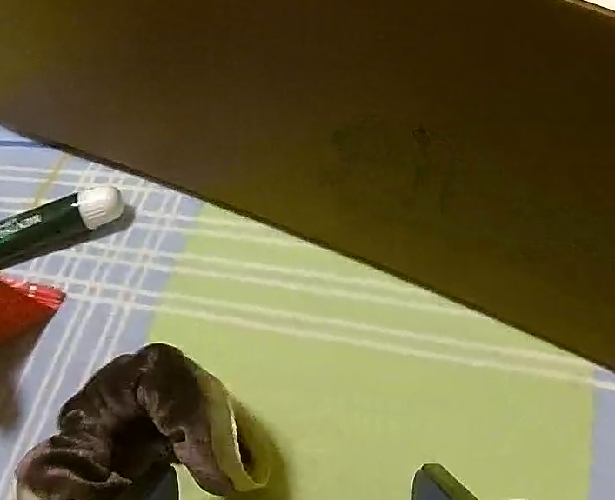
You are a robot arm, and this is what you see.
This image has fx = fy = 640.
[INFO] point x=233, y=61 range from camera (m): 0.17
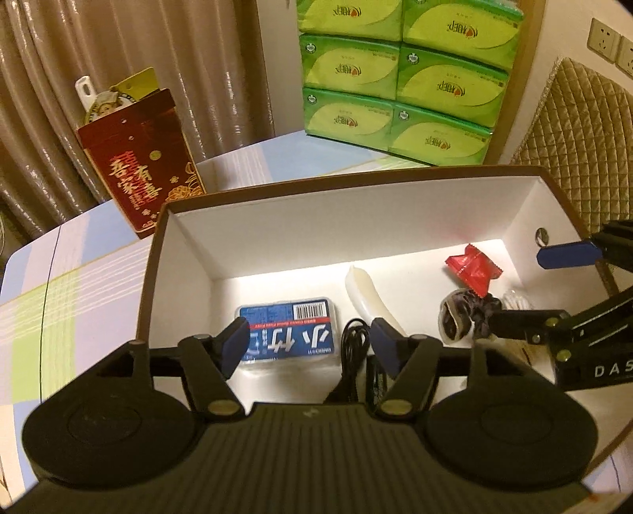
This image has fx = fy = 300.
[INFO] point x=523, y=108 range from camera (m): 0.59
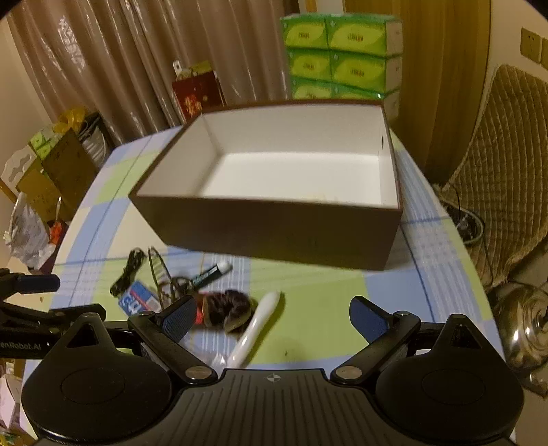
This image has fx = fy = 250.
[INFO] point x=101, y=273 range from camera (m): 0.38
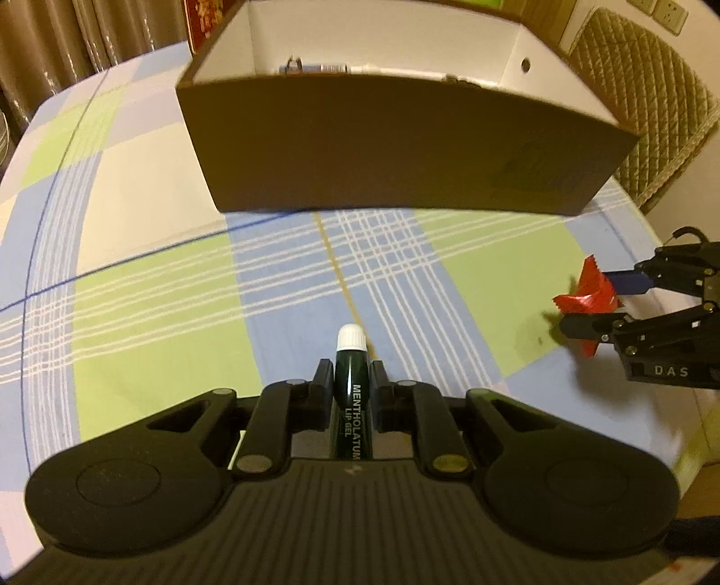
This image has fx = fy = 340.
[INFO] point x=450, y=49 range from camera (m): 0.34
